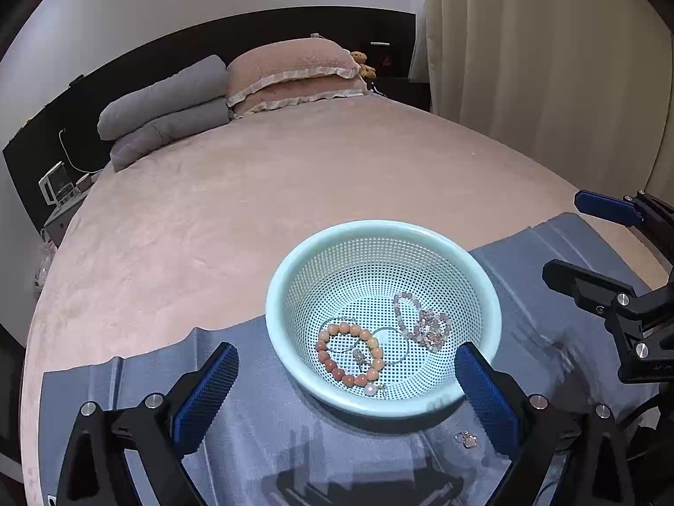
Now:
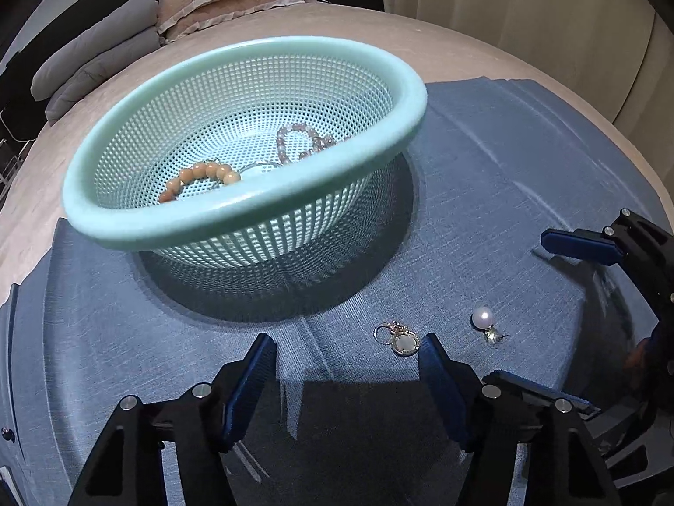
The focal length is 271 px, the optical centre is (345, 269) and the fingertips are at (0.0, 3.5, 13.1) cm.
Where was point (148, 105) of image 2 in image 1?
[312, 260]
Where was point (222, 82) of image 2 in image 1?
[357, 250]
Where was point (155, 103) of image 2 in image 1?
[316, 259]
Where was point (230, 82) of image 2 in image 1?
[363, 250]
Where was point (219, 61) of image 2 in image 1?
[357, 235]
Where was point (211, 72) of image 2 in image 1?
[352, 242]
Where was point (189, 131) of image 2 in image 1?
[326, 276]
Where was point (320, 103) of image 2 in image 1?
[419, 271]
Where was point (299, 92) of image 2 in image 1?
[406, 261]
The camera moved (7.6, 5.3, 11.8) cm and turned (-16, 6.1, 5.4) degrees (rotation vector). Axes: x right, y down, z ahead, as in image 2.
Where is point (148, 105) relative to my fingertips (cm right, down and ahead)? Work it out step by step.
Same point in image 1: (312, 260)
Lens distortion: too large to triangulate
Depth ≈ 13.5 cm
Right of the camera ≈ -14.9 cm
Down from the camera ≈ -12.4 cm
From the fingertips = (right, down, depth) - fingertips = (-14.9, -12.4, 13.5) - (0.0, 3.5, 13.1) = (-14.9, -15.9, 0.4) cm
If I closed now, would that point be between the fingertips? no
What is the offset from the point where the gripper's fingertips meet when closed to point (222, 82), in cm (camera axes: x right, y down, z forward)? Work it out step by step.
Same point in image 1: (357, 250)
Lens distortion: too large to triangulate
Depth ≈ 16.9 cm
Right of the camera ≈ -10.3 cm
Down from the camera ≈ -15.6 cm
From the fingertips = (right, down, depth) - fingertips = (-10.3, -15.6, 16.9) - (0.0, 3.5, 13.1) = (-10.3, -19.1, 3.8) cm
If I closed now, would that point be between the fingertips? no
